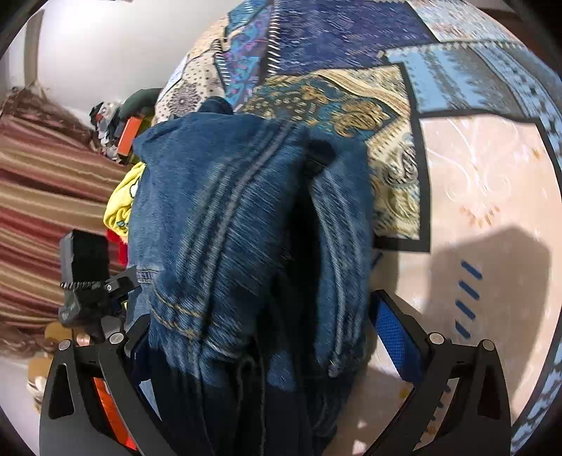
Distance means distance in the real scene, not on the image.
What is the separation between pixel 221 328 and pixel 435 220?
0.327 feet

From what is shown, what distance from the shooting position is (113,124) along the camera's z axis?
108.4cm

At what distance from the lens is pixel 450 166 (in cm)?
7.6

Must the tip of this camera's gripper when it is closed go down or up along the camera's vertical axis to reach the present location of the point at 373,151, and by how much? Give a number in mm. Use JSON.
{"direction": "up", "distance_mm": 84}

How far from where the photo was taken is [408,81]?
0.341 ft

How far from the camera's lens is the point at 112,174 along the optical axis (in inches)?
53.91

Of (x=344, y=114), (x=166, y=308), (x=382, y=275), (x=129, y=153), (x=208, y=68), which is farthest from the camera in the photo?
(x=129, y=153)

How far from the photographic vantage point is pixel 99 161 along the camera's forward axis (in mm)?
1288

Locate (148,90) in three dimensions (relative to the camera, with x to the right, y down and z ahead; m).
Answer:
(-0.900, -1.009, 1.098)

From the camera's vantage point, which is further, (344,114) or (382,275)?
(344,114)

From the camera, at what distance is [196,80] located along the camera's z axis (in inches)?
14.77

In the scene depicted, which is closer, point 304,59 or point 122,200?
point 304,59

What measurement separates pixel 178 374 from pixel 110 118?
1807mm

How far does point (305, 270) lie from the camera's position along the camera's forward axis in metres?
0.089

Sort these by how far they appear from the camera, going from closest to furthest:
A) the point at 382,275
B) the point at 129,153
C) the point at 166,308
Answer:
the point at 166,308
the point at 382,275
the point at 129,153

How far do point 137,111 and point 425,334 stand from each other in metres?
1.688

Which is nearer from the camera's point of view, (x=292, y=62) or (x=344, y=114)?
(x=344, y=114)

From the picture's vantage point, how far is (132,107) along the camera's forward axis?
106.0 cm

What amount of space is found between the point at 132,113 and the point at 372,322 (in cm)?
165.7

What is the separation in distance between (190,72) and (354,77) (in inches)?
16.88

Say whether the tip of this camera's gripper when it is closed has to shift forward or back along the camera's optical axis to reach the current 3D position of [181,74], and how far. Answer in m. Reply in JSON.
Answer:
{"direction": "forward", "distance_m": 0.267}

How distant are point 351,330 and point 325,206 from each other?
0.178 ft

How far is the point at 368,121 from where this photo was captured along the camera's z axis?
0.116 metres

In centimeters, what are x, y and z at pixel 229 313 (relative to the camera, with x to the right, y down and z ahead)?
(-1.5, 2.7, 6.7)

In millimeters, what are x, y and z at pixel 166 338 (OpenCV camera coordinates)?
(-39, 39, 64)

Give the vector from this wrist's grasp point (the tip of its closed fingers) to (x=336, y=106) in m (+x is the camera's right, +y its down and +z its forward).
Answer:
(0.044, -0.130, 0.008)

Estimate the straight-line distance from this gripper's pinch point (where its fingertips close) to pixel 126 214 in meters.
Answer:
0.535
